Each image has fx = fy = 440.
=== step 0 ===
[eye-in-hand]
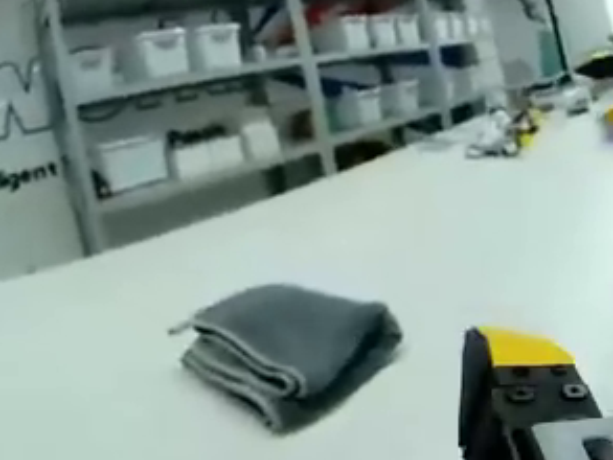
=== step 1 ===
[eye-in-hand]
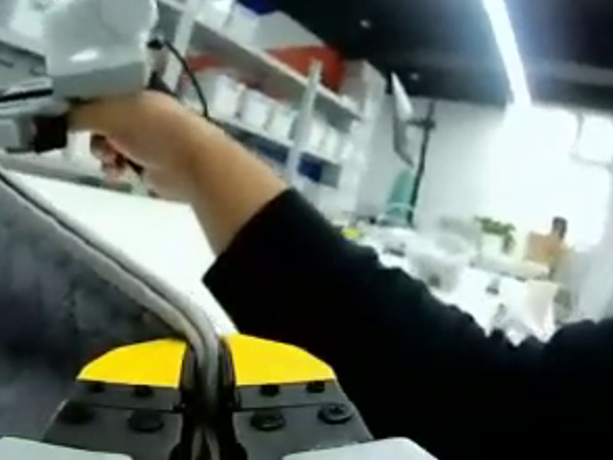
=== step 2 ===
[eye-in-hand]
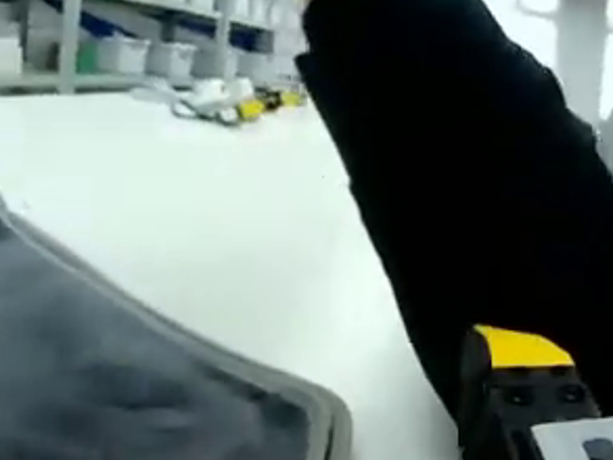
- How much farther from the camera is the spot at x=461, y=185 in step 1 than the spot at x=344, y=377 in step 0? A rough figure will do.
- 489 cm
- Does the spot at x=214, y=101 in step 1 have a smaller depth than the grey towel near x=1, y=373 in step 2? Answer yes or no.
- no
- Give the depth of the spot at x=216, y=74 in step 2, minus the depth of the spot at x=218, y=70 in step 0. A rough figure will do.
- 121 cm
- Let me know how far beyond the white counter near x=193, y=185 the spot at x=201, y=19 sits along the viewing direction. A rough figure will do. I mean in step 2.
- around 317 cm
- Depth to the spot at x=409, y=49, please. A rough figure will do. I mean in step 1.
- around 466 cm
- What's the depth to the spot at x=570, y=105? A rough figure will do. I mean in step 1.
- around 480 cm
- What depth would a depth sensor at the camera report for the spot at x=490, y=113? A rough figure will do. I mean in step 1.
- around 528 cm
